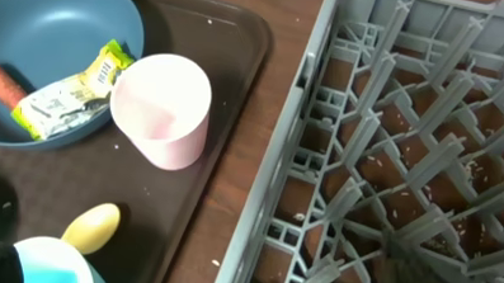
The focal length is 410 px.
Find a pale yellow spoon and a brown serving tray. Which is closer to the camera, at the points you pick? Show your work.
Pale yellow spoon: at (90, 230), depth: about 33.9 cm
Brown serving tray: at (53, 183), depth: about 37.5 cm
Comparison: 33.9 < 37.5
Closer: pale yellow spoon
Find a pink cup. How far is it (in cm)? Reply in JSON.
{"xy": [161, 92], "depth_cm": 34.4}
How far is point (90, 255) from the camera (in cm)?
34.0
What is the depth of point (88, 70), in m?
0.402
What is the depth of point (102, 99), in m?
0.387
